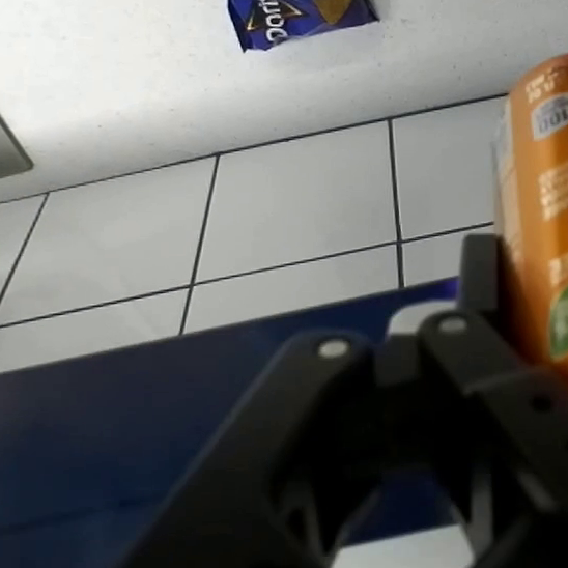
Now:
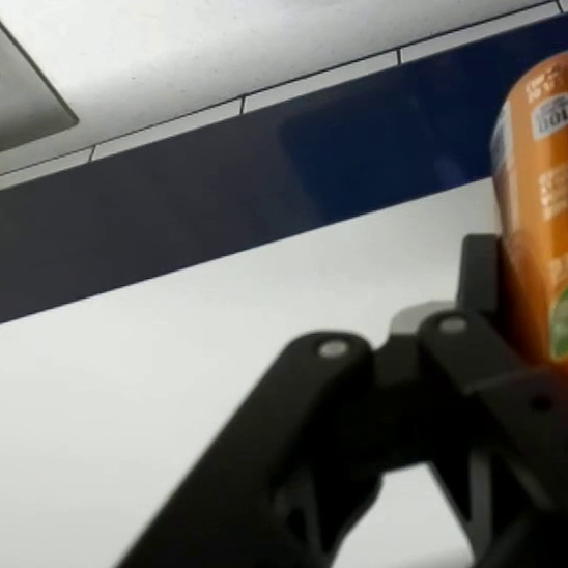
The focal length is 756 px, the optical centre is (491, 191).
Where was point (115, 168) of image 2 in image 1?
[88, 381]
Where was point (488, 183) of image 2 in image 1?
out of view
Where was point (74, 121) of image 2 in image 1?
[28, 166]
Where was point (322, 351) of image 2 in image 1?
on the gripper
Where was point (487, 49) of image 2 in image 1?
out of view
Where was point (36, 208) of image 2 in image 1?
out of view
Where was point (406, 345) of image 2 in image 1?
on the gripper
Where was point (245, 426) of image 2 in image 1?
on the gripper
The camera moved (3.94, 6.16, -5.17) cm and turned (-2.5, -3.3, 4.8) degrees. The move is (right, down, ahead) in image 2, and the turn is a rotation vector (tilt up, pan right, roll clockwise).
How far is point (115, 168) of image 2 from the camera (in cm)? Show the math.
Same point in image 1: (88, 381)
Lens distortion: small
Corrected for the turn = (88, 381) rotated by (2.5, 3.3, -4.8) degrees = (161, 371)
Shift in y = 371 - 168 = 203 px
Pixels from centre = 371 - 191 = 180 px
Depth = (focal length * move down - pixels from centre * move ahead) / shift = (756 * 6.16 - 180 * (-5.17)) / 203 = (4656.96 - (-930.6)) / 203 = 5587.56 / 203 = 27.5 cm
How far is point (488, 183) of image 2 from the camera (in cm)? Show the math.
Same point in image 1: out of view, so can't triangulate
Depth by eye ≈ 21.9 cm
